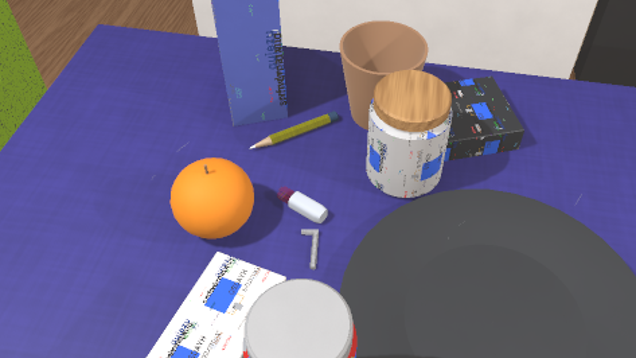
the jar at (408, 132) camera depth: 51 centimeters
depth reading for the box at (480, 120): 60 centimeters
nearest to cam (the surface at (373, 179)|the surface at (140, 350)): the surface at (140, 350)
the plug at (303, 205) distance from lens: 55 centimeters
the surface at (596, 287) distance from viewpoint: 50 centimeters
measured depth of the surface at (467, 195): 56 centimeters
